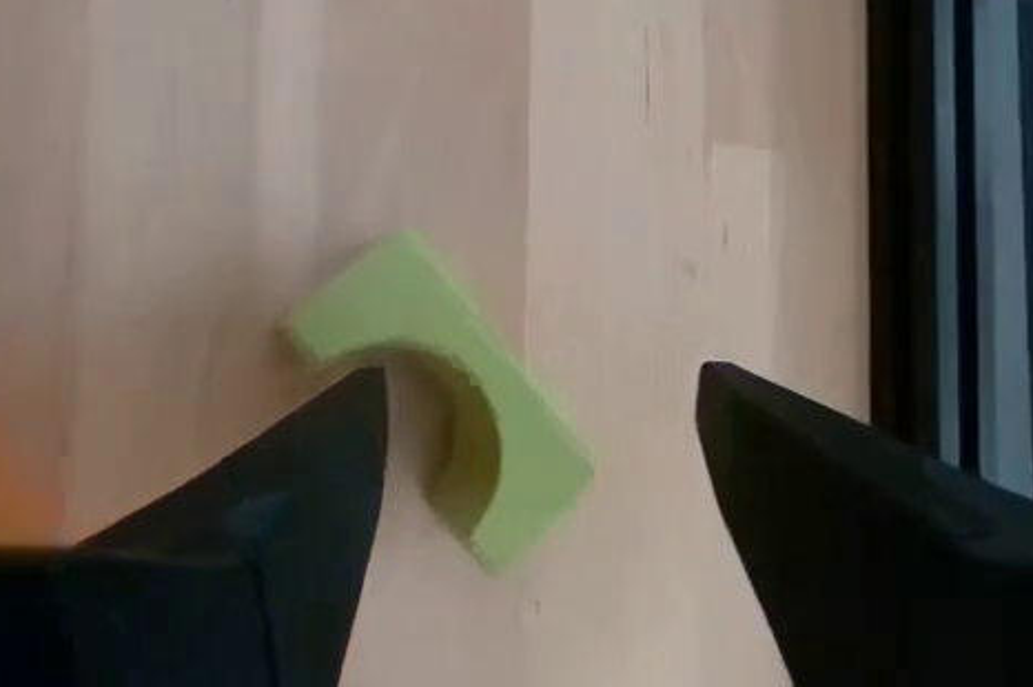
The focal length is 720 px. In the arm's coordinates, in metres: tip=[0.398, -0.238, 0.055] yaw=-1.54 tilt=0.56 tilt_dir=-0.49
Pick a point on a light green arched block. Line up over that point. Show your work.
Light green arched block: pixel (393, 306)
Where the gripper would land: (484, 403)
Gap right in the image ≈ -0.018 m
Gap up in the image ≈ 0.018 m
Image right, in the arm's axes = (cos(yaw), sin(yaw)) = (cos(-1.54), sin(-1.54)) = (0.031, -1.000)
Image up, in the arm's axes = (-sin(yaw), cos(yaw)) = (1.000, 0.031)
Move = gap right × image right + gap up × image up = -0.018 × (0.031, -1.000) + 0.018 × (1.000, 0.031) = (0.017, 0.019) m
Target = tip + move = (0.398, -0.238) + (0.017, 0.019) = (0.415, -0.219) m
Distance to move = √(0.017² + 0.019²) = 0.025 m
Lined up before moving (within 0.02 m)? 0.025 ≥ 0.02, so no
